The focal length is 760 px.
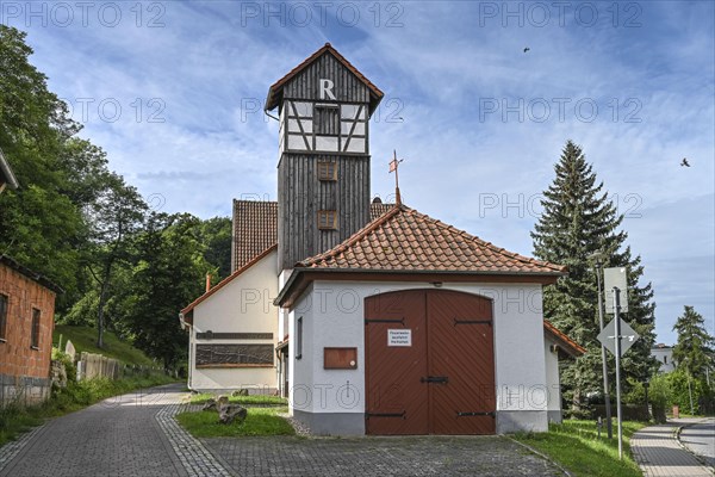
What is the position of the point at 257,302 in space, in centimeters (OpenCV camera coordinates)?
(-406, 260, 3105)

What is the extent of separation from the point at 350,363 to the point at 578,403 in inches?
969

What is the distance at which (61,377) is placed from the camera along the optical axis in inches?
880

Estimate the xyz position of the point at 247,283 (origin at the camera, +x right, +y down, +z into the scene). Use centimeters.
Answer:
(-451, 183, 3114)

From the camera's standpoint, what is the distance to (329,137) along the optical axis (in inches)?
1133

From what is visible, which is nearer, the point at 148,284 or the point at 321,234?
the point at 321,234

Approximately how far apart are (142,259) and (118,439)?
38.1m

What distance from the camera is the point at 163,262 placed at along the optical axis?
49.1 m

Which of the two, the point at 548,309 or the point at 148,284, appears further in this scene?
the point at 148,284

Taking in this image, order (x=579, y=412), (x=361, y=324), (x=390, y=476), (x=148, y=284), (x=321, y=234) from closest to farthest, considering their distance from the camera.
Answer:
(x=390, y=476) < (x=361, y=324) < (x=321, y=234) < (x=579, y=412) < (x=148, y=284)

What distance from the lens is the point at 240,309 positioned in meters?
30.8

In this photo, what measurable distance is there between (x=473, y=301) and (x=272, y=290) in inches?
677

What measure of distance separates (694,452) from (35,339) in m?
18.2

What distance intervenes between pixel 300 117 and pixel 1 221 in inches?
505

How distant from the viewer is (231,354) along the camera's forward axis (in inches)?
1198

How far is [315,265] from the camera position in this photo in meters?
14.4

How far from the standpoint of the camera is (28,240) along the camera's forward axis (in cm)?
3045

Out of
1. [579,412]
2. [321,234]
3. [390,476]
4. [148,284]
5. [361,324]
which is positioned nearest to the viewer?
[390,476]

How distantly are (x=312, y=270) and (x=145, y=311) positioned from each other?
118 ft

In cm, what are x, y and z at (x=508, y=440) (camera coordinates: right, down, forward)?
(269, 361, 1359)

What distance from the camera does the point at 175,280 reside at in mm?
49344

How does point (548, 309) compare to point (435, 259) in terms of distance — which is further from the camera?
point (548, 309)

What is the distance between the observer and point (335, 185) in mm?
28688
